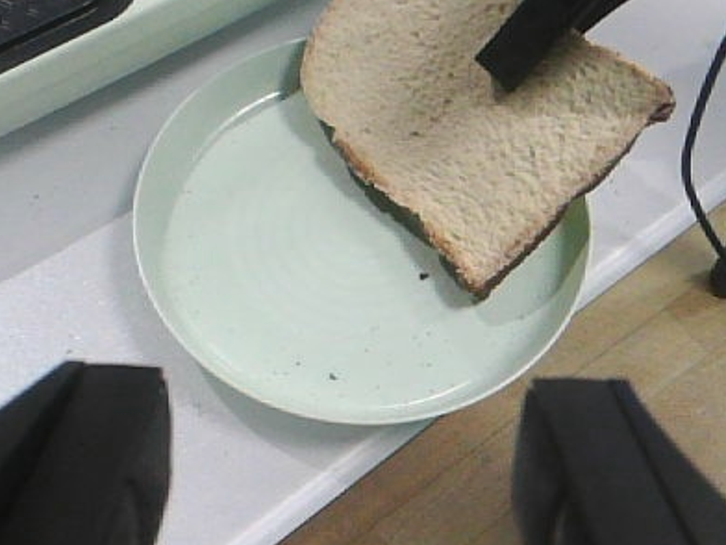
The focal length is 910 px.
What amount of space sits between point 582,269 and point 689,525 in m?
0.28

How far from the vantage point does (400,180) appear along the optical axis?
370 mm

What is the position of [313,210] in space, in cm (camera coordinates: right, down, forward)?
(-2.1, -2.6, 38.1)

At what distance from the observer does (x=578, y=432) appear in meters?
0.10

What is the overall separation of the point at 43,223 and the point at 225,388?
0.11 meters

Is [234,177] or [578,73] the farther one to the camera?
[234,177]

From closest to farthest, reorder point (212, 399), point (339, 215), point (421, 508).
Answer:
point (212, 399), point (339, 215), point (421, 508)

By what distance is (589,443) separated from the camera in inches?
3.82

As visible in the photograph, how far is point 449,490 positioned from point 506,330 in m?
0.80

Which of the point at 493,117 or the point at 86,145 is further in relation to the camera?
the point at 86,145

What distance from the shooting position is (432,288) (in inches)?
14.38

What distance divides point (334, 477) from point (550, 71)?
0.573 feet

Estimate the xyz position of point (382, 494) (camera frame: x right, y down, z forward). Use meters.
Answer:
(0.023, 0.265, 1.110)

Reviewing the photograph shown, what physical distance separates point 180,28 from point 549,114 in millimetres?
160

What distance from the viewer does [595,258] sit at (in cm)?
38.2

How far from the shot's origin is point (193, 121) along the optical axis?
1.271ft

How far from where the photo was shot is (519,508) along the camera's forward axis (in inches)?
4.42

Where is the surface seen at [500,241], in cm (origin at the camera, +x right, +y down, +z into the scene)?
(5.3, -1.2, 35.1)

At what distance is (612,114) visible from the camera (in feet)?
1.13

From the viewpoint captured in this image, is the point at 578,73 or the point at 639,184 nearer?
the point at 578,73

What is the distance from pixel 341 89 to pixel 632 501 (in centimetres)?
31.5

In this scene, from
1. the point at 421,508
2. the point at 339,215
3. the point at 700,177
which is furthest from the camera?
the point at 421,508

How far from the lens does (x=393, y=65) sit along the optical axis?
0.38 m
